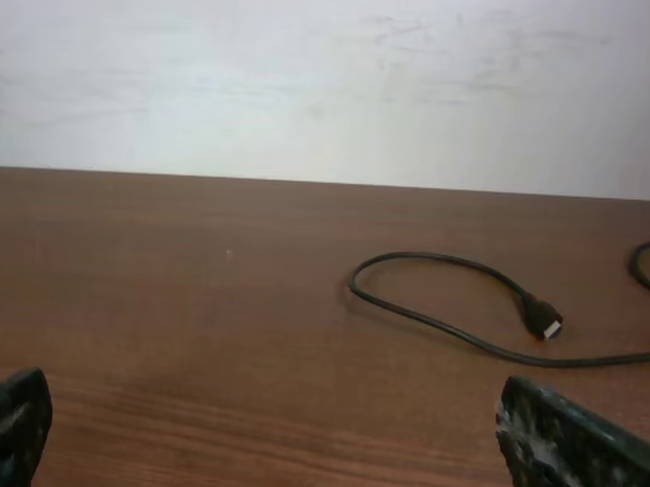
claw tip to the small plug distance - 13.2 inches.
